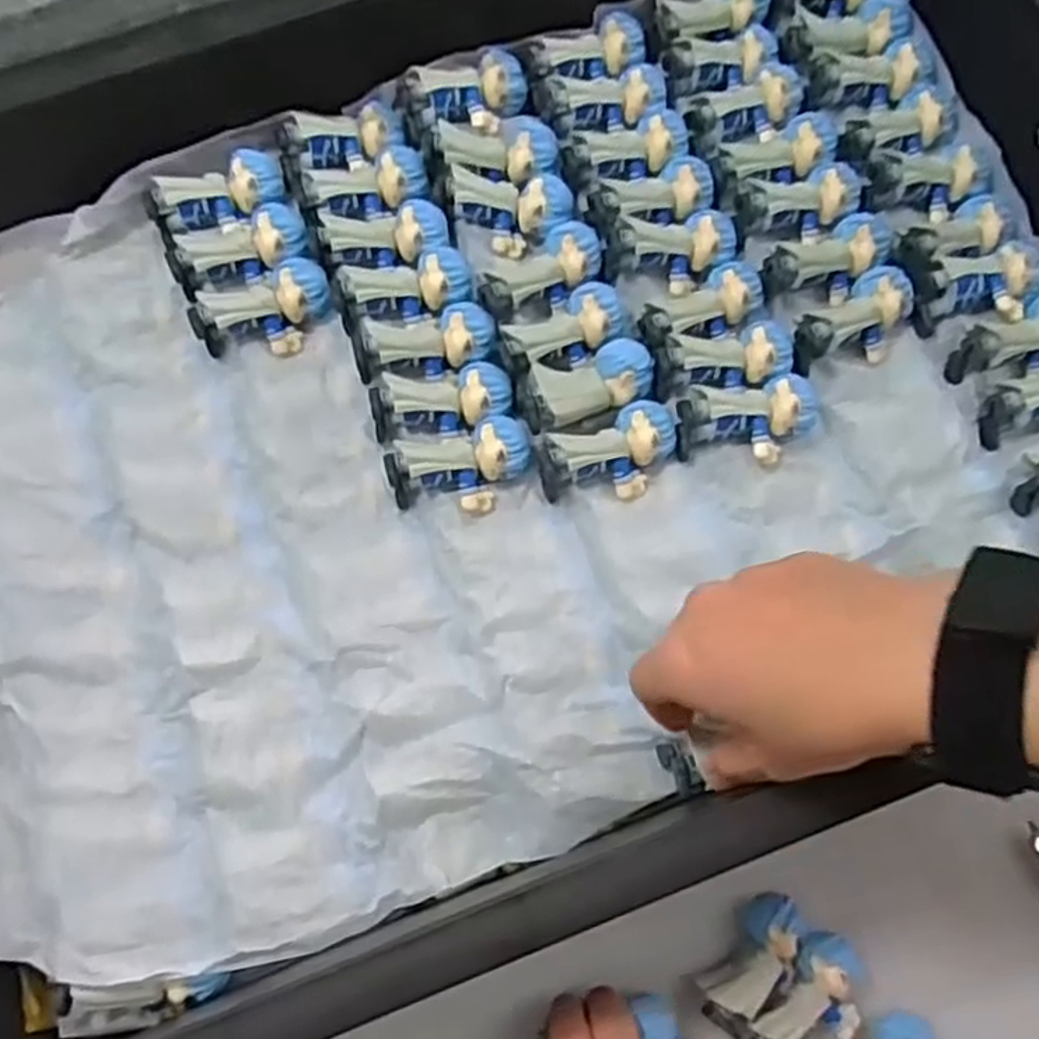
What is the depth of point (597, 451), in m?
0.393
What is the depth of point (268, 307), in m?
0.408
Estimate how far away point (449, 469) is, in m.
0.392
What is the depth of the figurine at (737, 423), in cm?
40.6
